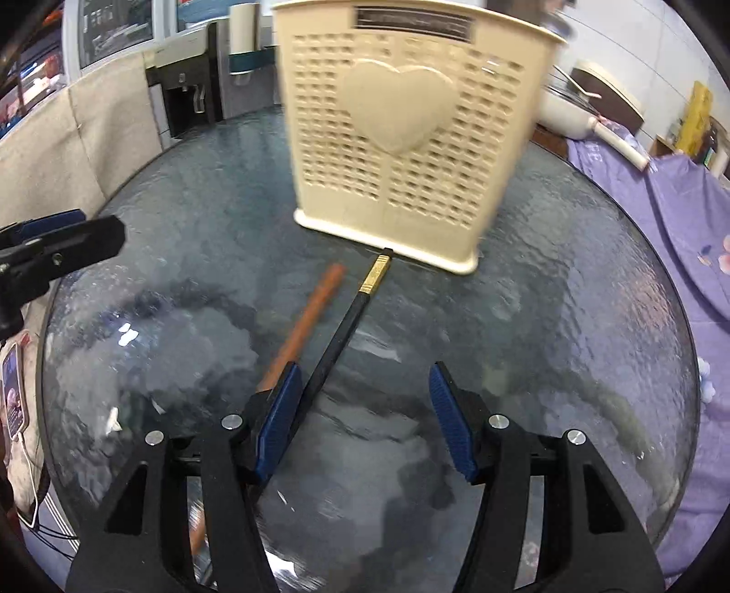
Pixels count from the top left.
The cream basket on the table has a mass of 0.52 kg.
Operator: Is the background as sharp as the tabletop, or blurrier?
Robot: A bit blurrier
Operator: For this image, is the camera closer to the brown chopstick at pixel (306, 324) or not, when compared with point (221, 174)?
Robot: yes
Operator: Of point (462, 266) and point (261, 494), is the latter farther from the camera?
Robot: no
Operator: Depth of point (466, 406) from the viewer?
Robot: It's roughly 3.4 inches from the lens.
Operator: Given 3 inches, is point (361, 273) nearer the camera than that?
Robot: no
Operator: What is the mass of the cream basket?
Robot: The cream basket has a mass of 0.52 kg.
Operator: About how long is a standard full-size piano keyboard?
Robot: A standard 88-key piano keyboard is about 1.2 metres long.
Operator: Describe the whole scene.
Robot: A black gripper with blue pads reaches over a round, dark, shiny table. Two thin sticks, one brown and one black with a gold band, lie on the table near a cream basket with a heart on it. Beige fabric is on the left and purple flowered cloth is on the right.
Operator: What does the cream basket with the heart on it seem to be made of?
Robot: It seems to be made of plastic.
